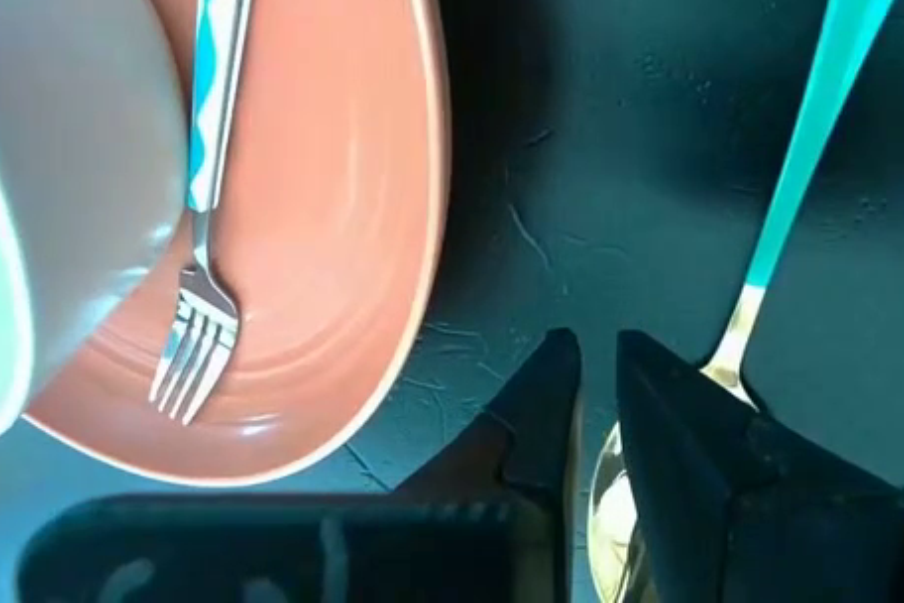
Q1. Distance from the end of the fingers to the fork at (211, 127), please. No need to be exact. Answer in a sentence.
A1. The gap between the jaw tips and the fork at (211, 127) is about 120 mm.

Q2. In this image, how far are the gripper's fingertips from the green handle at (815, 147)? No need to be exact. Answer in a sentence.
A2. Distance from the claw tips to the green handle at (815, 147) is estimated at 58 mm.

